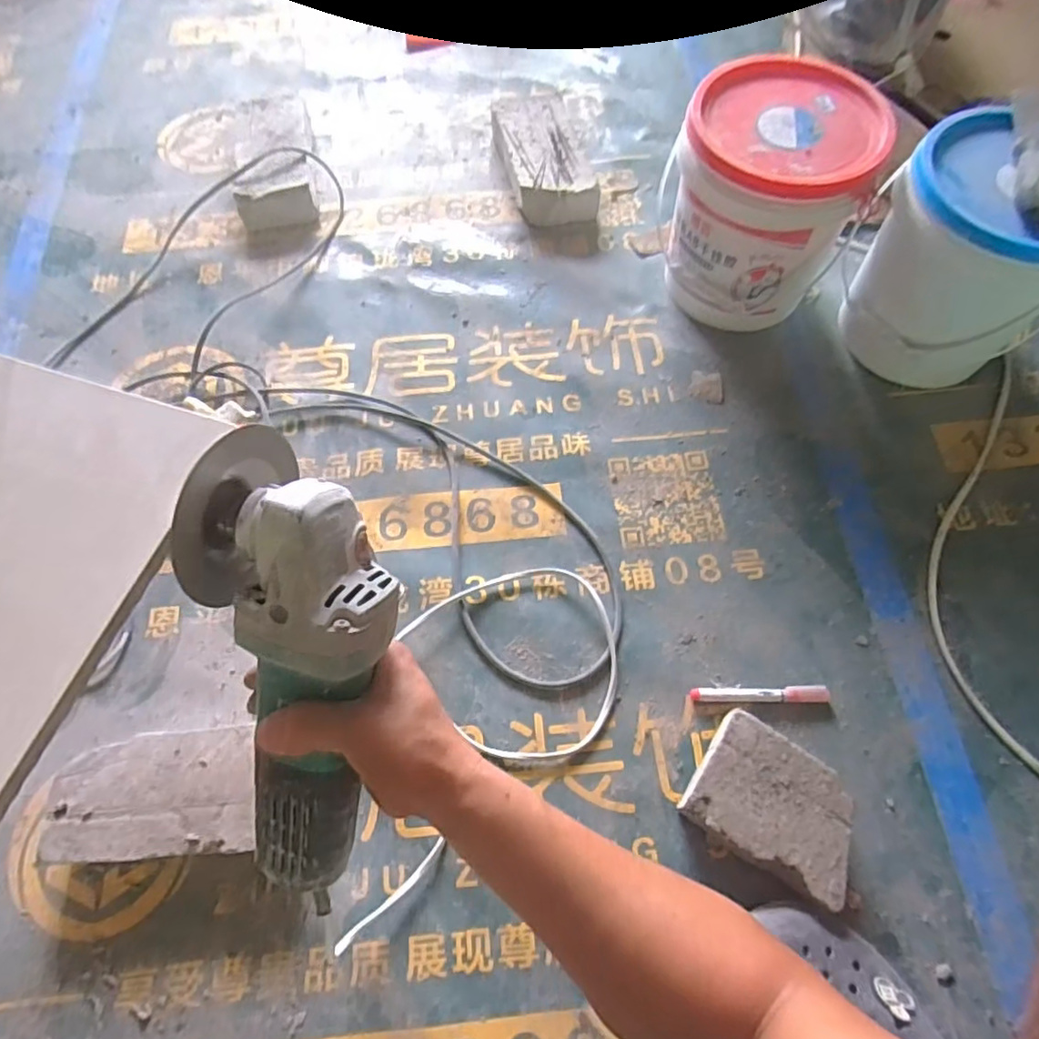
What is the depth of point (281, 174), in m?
0.859
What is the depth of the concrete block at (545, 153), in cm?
87.9
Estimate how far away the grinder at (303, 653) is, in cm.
33.9
